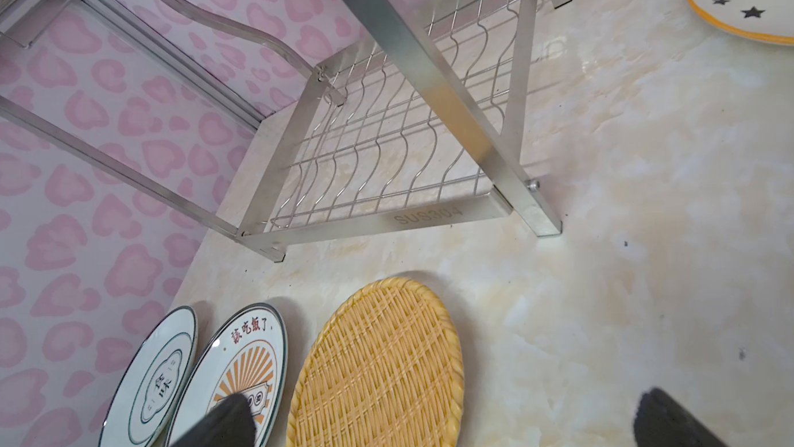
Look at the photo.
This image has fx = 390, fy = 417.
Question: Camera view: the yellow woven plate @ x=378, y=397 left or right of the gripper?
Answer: Left.

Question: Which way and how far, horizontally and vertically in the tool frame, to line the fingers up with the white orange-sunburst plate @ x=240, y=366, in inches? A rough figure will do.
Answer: 9 in left and 11 in down.

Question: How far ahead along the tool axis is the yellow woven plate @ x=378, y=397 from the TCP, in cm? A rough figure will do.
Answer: 15 cm.

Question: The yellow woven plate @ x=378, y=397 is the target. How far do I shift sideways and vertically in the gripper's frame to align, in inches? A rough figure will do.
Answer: 2 in left and 7 in down.

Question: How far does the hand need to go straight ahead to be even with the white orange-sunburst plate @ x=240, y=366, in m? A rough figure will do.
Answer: 0.25 m.

